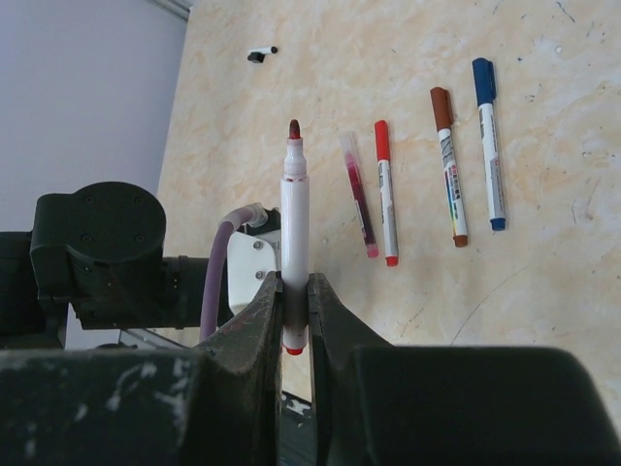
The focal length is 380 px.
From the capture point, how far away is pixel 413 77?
0.357 m

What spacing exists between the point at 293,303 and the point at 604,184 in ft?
0.729

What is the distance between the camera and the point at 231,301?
234 millimetres

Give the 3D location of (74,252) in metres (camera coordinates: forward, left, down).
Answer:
(0.209, 0.131, 0.009)

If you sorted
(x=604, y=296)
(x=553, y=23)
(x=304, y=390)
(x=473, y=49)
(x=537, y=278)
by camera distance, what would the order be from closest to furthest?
(x=604, y=296) → (x=537, y=278) → (x=553, y=23) → (x=473, y=49) → (x=304, y=390)

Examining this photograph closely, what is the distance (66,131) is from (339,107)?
0.598 metres

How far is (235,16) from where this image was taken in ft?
2.191

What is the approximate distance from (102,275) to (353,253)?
22.3 centimetres

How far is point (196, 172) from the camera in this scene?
0.668 metres

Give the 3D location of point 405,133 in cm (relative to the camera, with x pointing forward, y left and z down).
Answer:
(35.3, -8.8, -9.5)

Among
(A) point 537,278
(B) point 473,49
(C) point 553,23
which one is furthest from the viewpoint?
(B) point 473,49

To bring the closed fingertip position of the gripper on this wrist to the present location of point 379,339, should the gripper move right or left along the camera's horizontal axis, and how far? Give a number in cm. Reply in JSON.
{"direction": "right", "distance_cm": 2.0}

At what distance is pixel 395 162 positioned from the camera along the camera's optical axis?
1.166 ft

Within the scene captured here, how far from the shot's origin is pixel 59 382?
0.108 ft

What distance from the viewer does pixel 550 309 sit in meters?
0.243

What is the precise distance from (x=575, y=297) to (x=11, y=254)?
14.50 inches

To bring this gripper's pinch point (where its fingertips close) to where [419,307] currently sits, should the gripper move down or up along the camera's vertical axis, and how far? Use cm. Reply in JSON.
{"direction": "down", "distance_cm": 3.8}

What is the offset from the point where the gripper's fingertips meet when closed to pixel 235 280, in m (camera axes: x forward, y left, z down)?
(0.086, 0.043, 0.007)

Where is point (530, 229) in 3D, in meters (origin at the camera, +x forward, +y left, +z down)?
(0.260, -0.152, -0.004)

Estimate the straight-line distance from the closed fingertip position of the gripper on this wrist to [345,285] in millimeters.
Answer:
229

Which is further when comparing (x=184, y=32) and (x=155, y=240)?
(x=184, y=32)

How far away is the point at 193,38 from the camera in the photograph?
79.9 centimetres

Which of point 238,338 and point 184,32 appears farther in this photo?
point 184,32

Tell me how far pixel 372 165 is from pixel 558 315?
205 millimetres

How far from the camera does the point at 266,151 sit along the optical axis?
0.518m

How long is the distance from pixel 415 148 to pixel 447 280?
0.122 meters

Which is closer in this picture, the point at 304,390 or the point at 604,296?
the point at 604,296
